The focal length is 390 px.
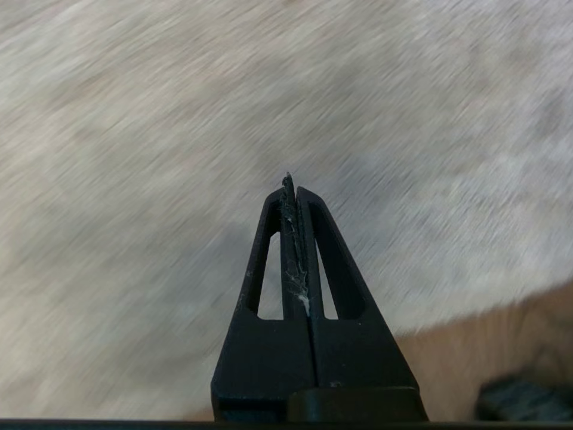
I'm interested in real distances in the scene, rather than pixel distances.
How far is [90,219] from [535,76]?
0.313 metres

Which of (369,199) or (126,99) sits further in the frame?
(369,199)

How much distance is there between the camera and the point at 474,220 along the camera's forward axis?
1.024 feet

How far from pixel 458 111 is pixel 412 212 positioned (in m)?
0.077

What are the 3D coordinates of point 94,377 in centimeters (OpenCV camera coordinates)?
(-16.6, 13.9, 31.8)

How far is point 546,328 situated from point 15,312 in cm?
51.2

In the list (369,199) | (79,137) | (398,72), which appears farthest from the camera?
(369,199)

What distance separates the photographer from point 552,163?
302 millimetres

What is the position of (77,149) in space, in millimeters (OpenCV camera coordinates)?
(-129, -40, 229)

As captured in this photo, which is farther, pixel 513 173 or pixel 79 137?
pixel 513 173

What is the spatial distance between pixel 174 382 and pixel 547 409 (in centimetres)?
36.6

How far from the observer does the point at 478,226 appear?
0.315 metres

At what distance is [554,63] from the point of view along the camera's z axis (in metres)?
0.268

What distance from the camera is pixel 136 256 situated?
272 millimetres

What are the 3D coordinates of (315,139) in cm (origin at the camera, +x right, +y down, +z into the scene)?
(1.8, -5.0, 26.0)

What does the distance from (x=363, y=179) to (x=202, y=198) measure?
115mm

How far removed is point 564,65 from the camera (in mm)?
269

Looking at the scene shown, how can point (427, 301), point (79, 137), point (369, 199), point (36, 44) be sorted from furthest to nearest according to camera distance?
point (427, 301)
point (369, 199)
point (79, 137)
point (36, 44)

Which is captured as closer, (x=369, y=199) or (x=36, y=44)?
(x=36, y=44)

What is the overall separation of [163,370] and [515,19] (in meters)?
0.370

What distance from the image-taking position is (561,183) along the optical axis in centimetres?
31.2

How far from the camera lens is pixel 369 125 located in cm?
26.3

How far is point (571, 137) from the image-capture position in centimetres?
29.5
